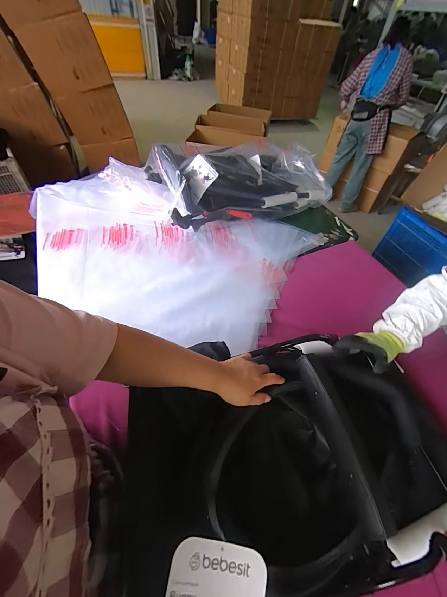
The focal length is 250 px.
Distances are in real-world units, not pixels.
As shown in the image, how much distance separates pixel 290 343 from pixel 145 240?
25.64 inches

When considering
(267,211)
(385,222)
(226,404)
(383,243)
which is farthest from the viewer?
(385,222)

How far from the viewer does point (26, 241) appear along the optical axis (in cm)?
115.8

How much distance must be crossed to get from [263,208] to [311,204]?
256 millimetres

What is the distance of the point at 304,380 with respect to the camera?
554mm

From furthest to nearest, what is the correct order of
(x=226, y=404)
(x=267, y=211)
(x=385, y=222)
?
(x=385, y=222), (x=267, y=211), (x=226, y=404)

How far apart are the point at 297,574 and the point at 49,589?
1.195 ft

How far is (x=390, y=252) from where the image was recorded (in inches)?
67.49

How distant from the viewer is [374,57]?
4.620 feet

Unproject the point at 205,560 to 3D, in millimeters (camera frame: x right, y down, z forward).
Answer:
(-22, 346, 347)

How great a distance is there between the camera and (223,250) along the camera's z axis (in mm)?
973

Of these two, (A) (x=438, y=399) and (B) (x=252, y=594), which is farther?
(A) (x=438, y=399)

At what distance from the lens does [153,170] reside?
1003 mm

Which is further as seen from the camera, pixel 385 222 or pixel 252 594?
pixel 385 222

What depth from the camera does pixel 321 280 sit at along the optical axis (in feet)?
3.005

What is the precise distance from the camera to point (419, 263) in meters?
1.632

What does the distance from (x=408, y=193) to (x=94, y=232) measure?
5.226ft

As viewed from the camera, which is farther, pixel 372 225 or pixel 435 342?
pixel 372 225

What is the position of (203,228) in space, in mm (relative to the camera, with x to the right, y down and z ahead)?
(-81, -289, 1019)

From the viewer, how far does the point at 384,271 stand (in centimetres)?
92.3

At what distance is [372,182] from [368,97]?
0.662 metres

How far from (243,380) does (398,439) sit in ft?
1.321

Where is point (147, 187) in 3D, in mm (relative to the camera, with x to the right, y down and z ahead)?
(-306, -453, 1015)
